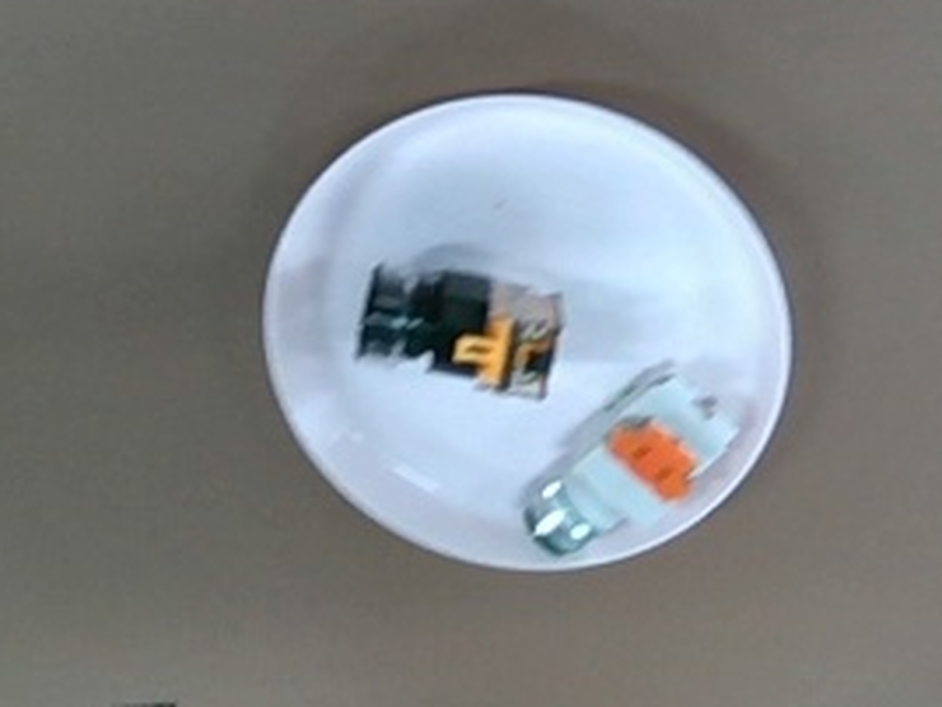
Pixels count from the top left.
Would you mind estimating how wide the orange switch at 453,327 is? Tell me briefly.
Probably around 0.035 m.
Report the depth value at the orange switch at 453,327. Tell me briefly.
Around 0.458 m.
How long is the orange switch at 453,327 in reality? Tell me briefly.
About 0.066 m, I think.
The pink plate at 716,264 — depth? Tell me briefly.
Roughly 0.480 m.
